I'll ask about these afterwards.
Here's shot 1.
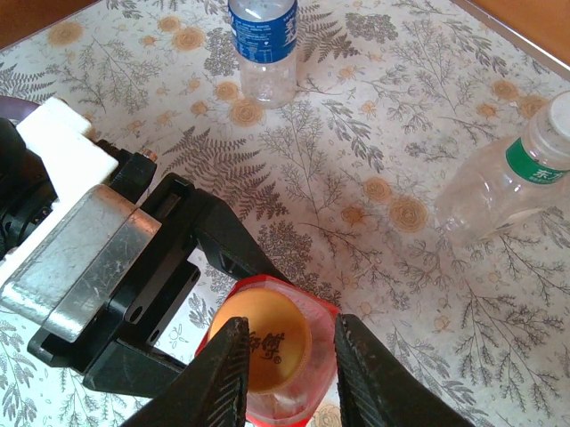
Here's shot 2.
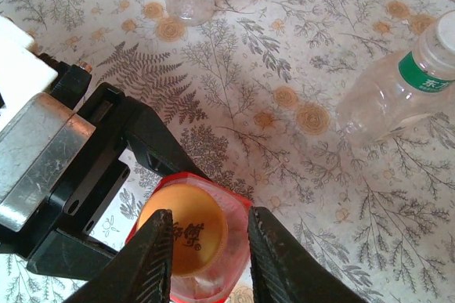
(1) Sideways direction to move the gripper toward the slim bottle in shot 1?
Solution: right
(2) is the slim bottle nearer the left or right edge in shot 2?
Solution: right
